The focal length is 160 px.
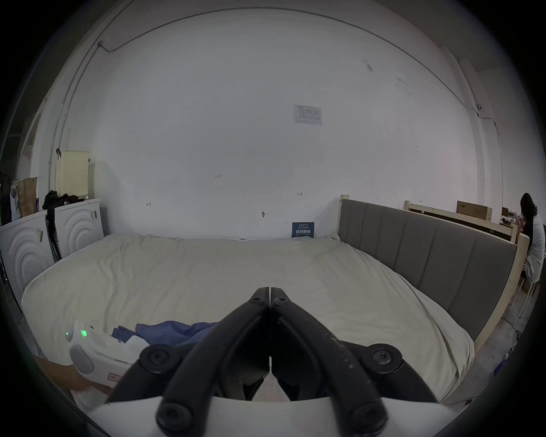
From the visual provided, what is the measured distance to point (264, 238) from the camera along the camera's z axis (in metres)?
1.23

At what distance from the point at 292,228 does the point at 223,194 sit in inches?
22.69

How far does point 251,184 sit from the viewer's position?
3.764 feet

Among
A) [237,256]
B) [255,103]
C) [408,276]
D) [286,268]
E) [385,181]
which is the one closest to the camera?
[408,276]

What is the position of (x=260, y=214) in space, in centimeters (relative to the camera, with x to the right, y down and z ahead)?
(-9.5, -3.1, 119.3)

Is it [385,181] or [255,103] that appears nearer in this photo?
[255,103]

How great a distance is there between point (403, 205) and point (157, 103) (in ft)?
8.25

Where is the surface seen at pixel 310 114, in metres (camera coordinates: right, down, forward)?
(0.295, -0.819, 1.079)

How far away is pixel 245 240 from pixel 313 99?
124.2cm

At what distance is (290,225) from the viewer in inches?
48.34

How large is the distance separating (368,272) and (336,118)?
3.848 ft

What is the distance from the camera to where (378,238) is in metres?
0.68

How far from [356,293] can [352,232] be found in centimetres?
52.3

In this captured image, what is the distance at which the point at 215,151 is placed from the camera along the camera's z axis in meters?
1.08

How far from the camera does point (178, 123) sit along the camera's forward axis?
99.6 centimetres

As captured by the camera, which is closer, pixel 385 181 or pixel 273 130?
pixel 273 130

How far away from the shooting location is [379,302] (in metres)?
0.42

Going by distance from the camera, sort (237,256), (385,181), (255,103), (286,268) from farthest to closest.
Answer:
(385,181) > (255,103) > (237,256) > (286,268)

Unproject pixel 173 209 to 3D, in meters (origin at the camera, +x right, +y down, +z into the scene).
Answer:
(-0.792, -0.076, 1.122)

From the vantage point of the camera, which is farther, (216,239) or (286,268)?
(216,239)

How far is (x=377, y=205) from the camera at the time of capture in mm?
729

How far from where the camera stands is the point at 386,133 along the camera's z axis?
1.14 m

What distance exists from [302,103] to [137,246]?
159.8 centimetres
